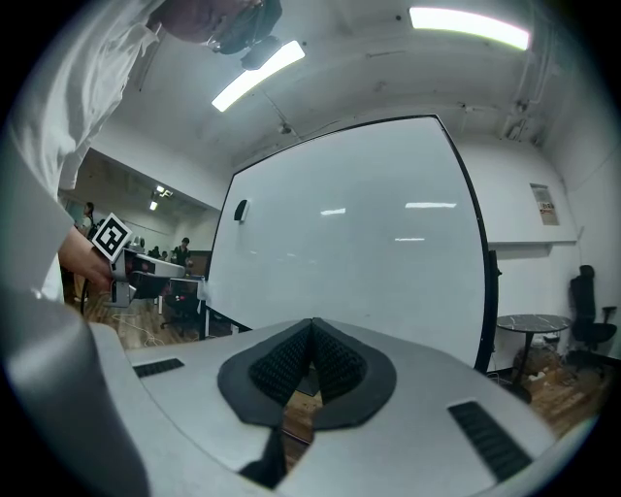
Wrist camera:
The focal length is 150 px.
<question>From this vantage point, how far off is the surface at column 210, row 218? Tell me briefly.</question>
<answer>Close to 11.0 feet.</answer>
<question>From this vantage point, how far off is the surface at column 395, row 191? Tell me briefly.</question>
<answer>Close to 1.3 feet.</answer>
<question>From this vantage point, how far off is the surface at column 343, row 164? Tell me briefly.</question>
<answer>Close to 1.7 feet.</answer>
<question>From this vantage point, how far off is the surface at column 248, row 130? Tell me briefly.</question>
<answer>Close to 6.6 feet.</answer>
